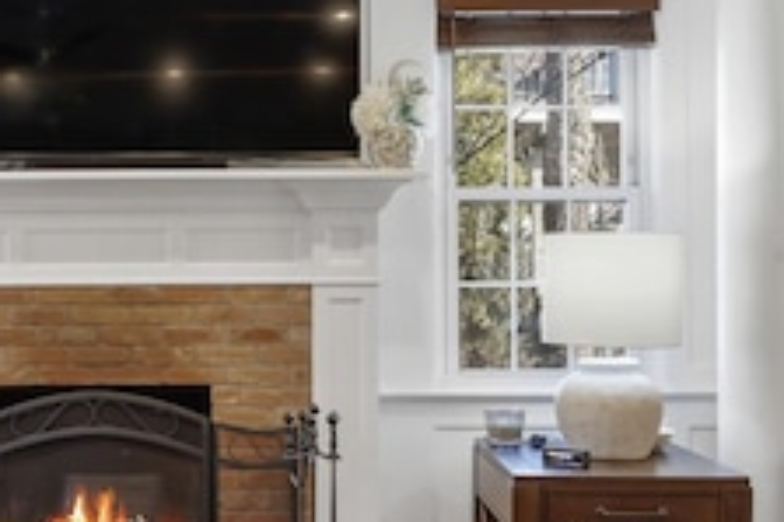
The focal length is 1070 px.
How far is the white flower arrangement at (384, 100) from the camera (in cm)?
327.8
